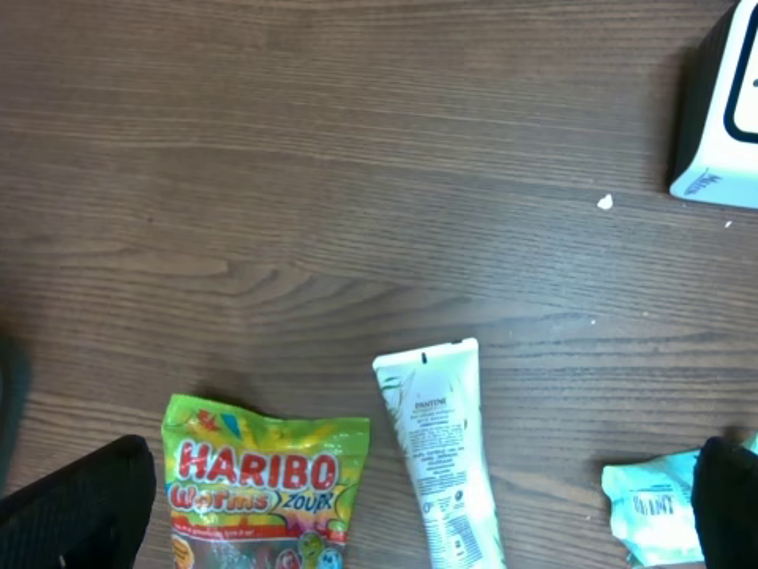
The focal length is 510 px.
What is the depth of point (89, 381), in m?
0.396
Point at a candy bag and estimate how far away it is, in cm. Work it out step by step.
Pixel: (261, 471)
Edge pixels: (166, 482), (359, 482)
Apparent span = 359 - 166 = 193 px
True span: about 12.9 cm
Distance from the camera = focal length * true span / apparent span = 510 * 12.9 / 193 = 34.1 cm
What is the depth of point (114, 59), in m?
0.417
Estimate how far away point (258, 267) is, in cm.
39.5
